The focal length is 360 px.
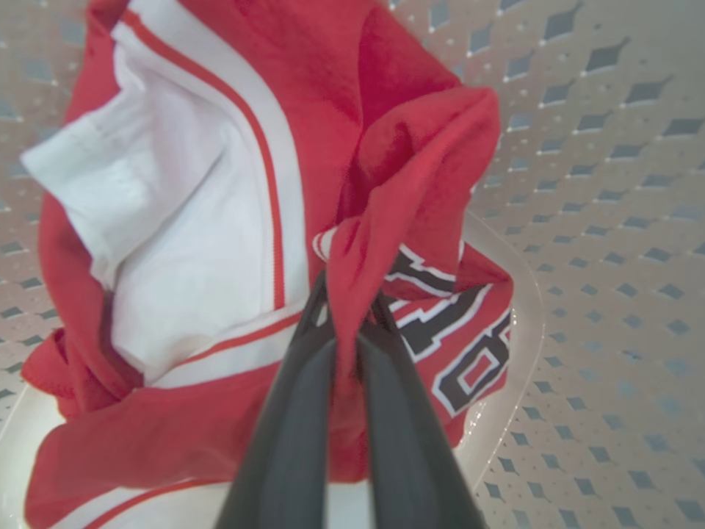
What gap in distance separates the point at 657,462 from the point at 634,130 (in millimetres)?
97

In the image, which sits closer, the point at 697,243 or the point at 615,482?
the point at 697,243

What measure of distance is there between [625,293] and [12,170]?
0.614 feet

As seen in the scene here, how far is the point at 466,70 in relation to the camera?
0.10 m

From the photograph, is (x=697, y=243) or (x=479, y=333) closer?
(x=697, y=243)

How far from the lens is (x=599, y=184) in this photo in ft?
0.33

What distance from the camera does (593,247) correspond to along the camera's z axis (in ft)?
0.39

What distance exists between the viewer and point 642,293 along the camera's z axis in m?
0.11

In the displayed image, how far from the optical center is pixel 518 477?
5.70 inches

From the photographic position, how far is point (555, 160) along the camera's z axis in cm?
10.6

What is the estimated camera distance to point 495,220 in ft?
0.49

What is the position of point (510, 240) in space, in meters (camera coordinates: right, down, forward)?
(0.067, -0.010, 0.150)

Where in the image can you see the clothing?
(203,221)

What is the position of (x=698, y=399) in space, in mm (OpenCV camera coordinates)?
(99, 39, 98)

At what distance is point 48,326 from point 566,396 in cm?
20.4

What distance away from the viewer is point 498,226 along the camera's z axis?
151 millimetres

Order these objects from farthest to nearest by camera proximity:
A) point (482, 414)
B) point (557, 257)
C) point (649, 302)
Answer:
point (482, 414)
point (557, 257)
point (649, 302)

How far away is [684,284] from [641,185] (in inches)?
1.33
